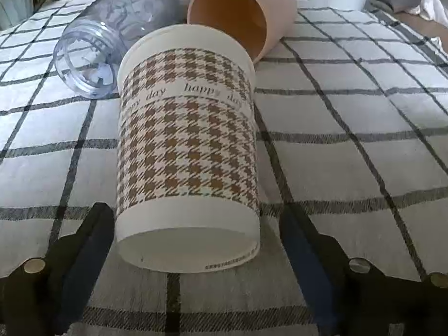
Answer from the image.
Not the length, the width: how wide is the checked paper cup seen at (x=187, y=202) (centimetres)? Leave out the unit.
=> 5.1
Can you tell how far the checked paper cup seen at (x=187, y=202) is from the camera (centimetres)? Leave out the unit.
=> 8.6
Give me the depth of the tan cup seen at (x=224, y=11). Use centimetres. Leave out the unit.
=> 24.7
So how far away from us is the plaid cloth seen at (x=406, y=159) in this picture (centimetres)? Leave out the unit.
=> 15.4
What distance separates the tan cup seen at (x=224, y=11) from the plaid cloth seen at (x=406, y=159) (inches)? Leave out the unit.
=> 7.4
